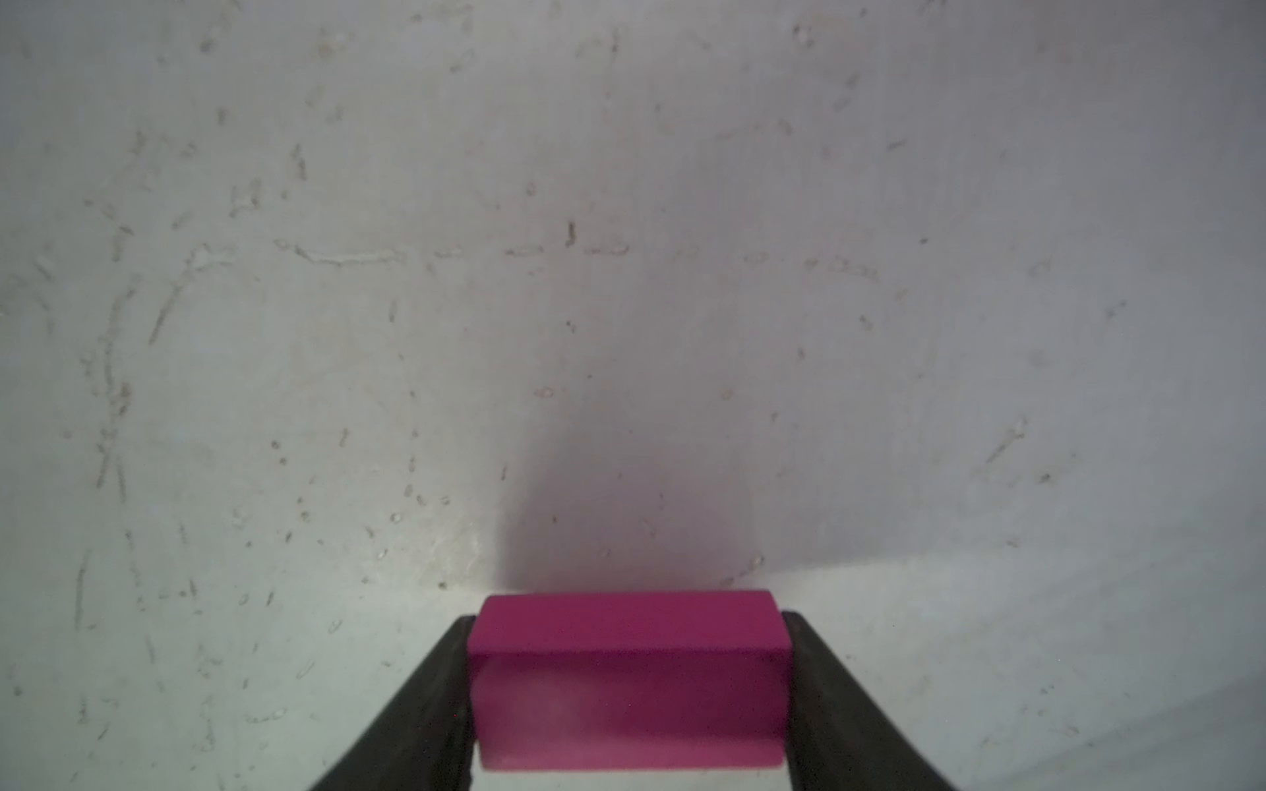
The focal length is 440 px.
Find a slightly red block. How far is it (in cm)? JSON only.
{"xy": [608, 679], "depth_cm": 8.3}
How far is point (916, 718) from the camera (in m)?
0.123
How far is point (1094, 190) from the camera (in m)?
0.092
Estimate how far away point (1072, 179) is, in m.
0.091
